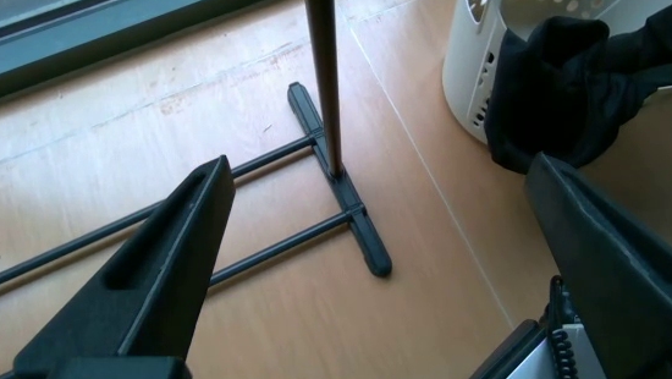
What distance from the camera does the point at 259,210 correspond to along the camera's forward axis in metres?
0.673

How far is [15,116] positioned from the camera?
729 mm

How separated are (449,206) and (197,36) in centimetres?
57.1

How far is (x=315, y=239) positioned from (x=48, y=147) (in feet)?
1.637

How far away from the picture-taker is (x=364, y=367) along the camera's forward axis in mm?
595

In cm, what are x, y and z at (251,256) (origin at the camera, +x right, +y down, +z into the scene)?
(-13.4, 10.5, 63.7)

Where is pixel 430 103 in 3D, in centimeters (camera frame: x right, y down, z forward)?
(17.3, -15.7, 71.6)

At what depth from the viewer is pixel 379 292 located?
62.9cm

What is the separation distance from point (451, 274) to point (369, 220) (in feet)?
0.518

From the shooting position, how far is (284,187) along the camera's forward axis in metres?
0.682

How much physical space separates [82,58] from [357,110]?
0.516m

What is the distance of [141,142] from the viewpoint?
27.92 inches

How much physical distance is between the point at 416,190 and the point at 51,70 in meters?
0.692

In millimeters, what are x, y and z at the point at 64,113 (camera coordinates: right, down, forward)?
(-488, -138, 729)

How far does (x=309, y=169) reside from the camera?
689 mm

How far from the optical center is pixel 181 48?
76.4cm

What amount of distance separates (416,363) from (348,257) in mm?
190

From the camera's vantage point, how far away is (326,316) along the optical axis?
2.045 ft
